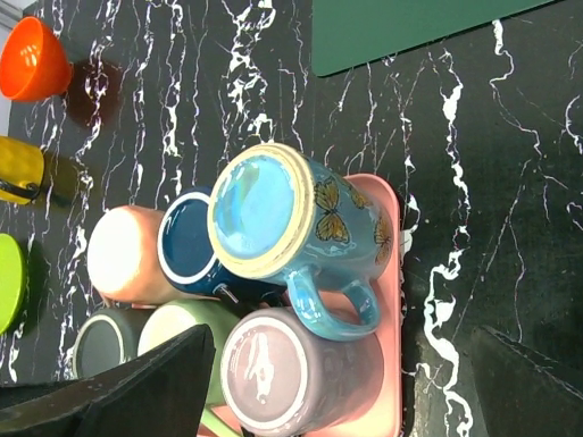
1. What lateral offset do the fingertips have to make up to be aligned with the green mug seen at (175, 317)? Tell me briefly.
My estimate is 4.8 inches to the left.
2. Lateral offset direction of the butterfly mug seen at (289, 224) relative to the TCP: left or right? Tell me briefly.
It's left for the butterfly mug seen at (289, 224).
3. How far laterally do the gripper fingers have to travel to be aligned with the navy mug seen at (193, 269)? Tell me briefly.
Should be 4.3 inches to the left.
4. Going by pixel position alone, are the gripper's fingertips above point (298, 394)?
Yes.
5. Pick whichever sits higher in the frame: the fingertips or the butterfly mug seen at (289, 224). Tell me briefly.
The butterfly mug seen at (289, 224) is higher in the frame.
